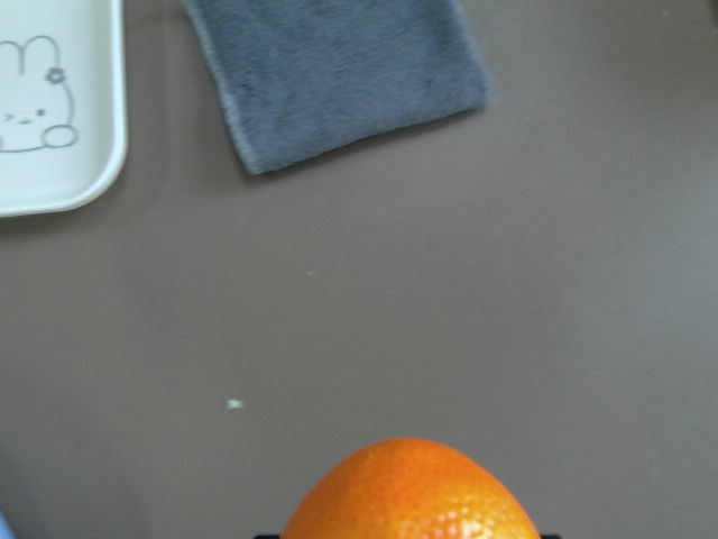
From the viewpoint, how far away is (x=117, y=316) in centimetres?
25.2

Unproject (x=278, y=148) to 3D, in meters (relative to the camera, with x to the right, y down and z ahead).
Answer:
(-0.040, -0.058, 0.254)

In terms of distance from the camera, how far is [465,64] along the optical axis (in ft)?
0.800

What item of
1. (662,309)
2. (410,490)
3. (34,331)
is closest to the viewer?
(410,490)

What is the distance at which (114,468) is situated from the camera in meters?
0.241

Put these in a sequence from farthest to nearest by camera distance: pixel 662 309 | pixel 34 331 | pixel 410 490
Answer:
pixel 34 331 > pixel 662 309 > pixel 410 490

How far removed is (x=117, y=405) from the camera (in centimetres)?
24.6

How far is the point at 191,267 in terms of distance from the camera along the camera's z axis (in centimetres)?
25.3

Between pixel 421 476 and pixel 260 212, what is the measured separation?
0.534ft

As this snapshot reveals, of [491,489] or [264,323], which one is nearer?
[491,489]

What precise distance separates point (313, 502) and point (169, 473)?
13.5 cm

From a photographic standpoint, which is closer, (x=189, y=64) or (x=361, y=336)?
(x=361, y=336)

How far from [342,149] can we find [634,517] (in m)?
0.210

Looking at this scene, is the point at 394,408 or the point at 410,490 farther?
the point at 394,408

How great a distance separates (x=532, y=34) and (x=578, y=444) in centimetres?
19.5

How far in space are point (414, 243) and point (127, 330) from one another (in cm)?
14.5

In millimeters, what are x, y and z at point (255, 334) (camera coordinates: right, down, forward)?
(-50, 31, 246)

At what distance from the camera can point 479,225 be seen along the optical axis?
245mm

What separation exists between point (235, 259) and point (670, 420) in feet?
0.689

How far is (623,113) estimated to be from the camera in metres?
0.247

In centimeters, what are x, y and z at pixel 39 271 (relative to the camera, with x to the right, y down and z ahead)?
(-16.0, 0.2, 25.9)

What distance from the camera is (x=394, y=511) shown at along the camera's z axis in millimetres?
118

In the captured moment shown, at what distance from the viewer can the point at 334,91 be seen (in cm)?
25.5
